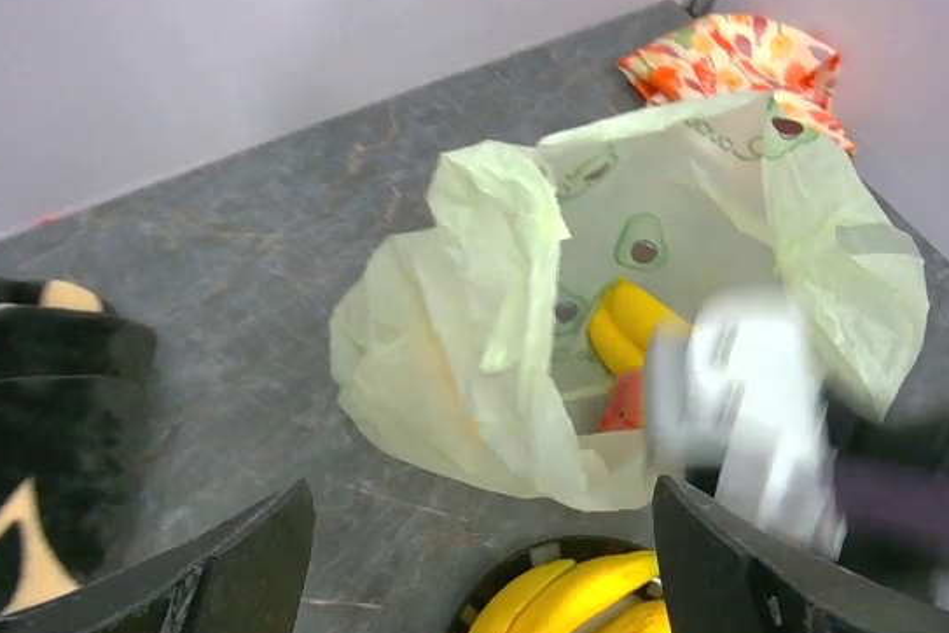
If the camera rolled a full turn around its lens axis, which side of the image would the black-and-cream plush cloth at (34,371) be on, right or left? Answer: Left
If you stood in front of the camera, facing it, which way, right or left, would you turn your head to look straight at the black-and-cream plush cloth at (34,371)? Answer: Right
